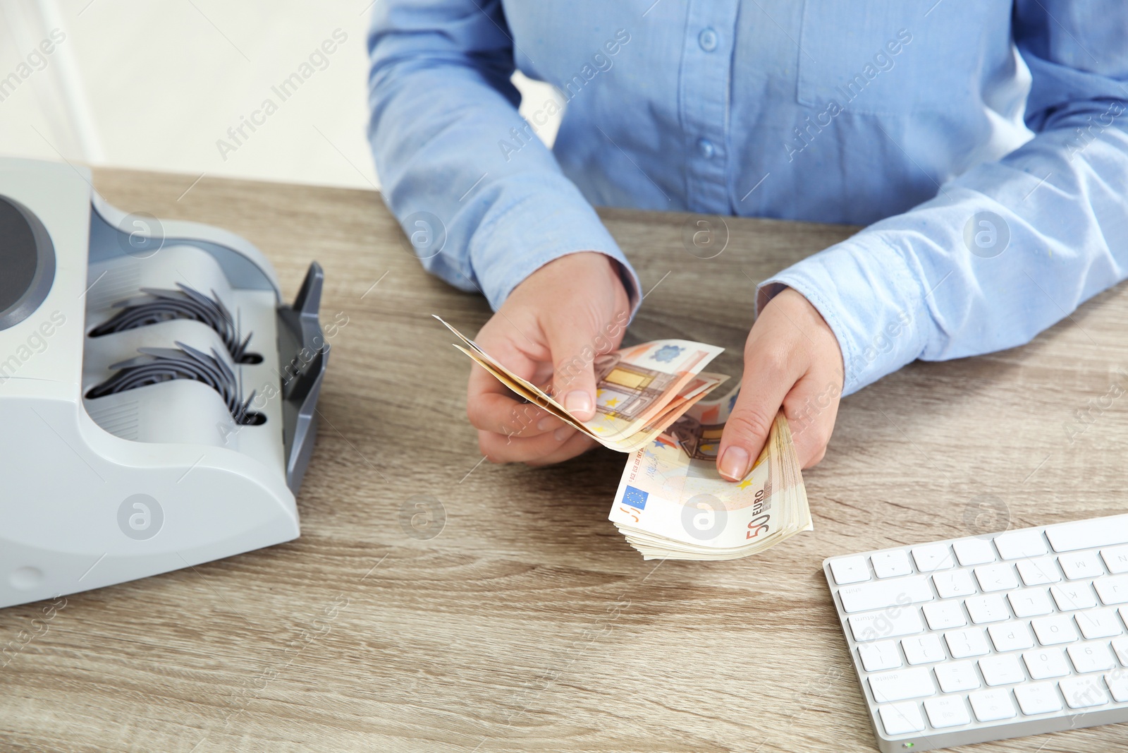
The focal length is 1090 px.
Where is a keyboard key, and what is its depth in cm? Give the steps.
Position in the image: (885, 594)
Edge pixels: (842, 598), (930, 587)
Apparent size = sqrt((930 - 842)^2 + (598 - 587)^2) = 89 px
Actual size: about 3.9 cm
Distance = focal length * actual size / apparent size = 1090 * 3.9 / 89 = 47.8 cm
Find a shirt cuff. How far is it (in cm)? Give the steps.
Position in the image: (541, 248)
Edge pixels: (471, 250), (617, 248)
Apparent size = sqrt((617 - 471)^2 + (250 - 248)^2) = 146 px
Actual size: about 8.3 cm
Distance = focal length * actual size / apparent size = 1090 * 8.3 / 146 = 62.0 cm
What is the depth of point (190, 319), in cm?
57.0
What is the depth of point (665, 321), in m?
0.630
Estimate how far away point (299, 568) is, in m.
0.514
